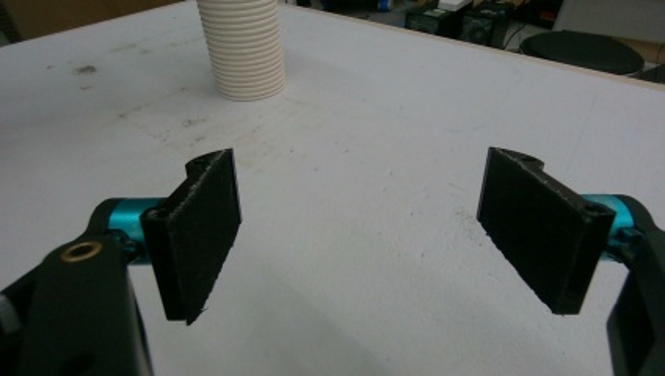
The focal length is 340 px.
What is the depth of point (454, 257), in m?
0.197
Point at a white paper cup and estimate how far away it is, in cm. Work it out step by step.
Pixel: (240, 21)
Opposite edges: (208, 52), (280, 43)
Apparent span = √((280 - 208)² + (52 - 43)²) = 73 px
Physical span ≈ 6.8 cm
Depth = focal length × physical span / apparent span = 340 × 6.8 / 73 = 31.7 cm
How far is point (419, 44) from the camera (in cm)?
44.7
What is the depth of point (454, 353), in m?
0.158
